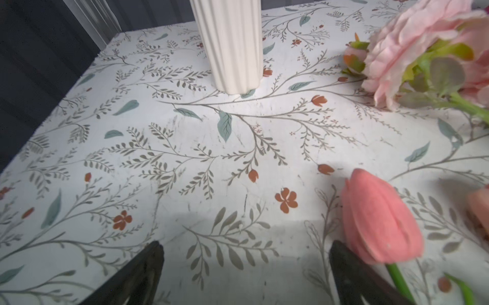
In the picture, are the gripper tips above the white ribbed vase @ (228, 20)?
no

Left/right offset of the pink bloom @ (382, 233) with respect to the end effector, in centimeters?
7 centimeters right

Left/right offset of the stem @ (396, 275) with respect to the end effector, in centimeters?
8 centimeters right

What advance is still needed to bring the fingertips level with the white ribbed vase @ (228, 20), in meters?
0.11 meters

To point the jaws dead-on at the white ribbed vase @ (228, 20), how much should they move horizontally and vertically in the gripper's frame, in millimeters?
13 millimeters left, then 114 millimeters up

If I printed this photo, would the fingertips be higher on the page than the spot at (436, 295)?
yes

